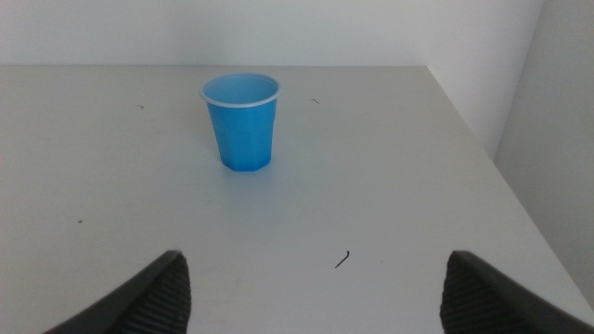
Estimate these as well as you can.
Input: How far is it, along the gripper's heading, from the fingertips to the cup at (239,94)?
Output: About 30.1 cm, forward only.
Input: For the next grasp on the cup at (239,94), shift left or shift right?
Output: The answer is left.
